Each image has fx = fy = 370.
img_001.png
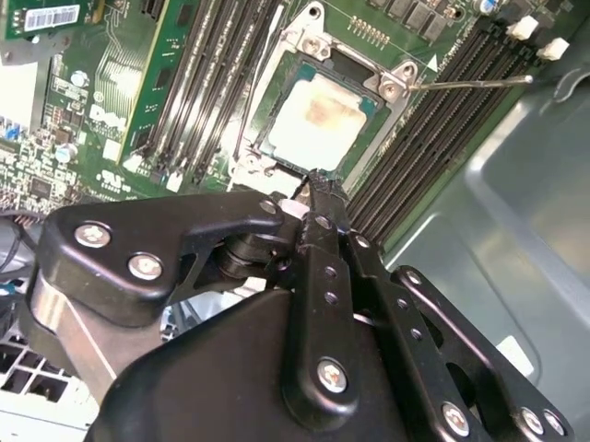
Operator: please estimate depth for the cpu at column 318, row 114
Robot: 192 millimeters
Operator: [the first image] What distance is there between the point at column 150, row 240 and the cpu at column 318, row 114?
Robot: 138 millimeters
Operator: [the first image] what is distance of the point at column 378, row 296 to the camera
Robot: 95 millimeters
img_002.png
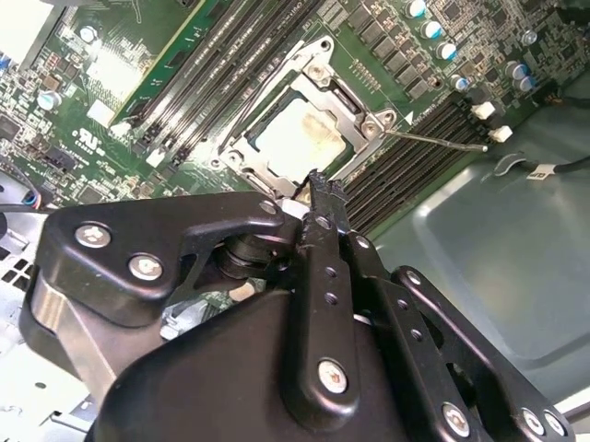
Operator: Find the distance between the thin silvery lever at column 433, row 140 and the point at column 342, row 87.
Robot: 65 millimeters
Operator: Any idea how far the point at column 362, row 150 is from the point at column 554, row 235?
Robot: 109 millimeters
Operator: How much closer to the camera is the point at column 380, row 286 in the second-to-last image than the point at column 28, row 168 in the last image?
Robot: 127 millimeters
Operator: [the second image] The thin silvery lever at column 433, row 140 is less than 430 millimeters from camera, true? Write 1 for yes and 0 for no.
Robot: 1
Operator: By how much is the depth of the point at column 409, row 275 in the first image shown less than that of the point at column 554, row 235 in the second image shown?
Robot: 52 millimeters
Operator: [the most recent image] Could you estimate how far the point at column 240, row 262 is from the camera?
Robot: 107 millimeters
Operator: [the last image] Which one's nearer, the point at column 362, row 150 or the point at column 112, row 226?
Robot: the point at column 112, row 226
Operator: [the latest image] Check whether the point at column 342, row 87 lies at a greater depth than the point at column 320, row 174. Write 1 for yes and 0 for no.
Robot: 1
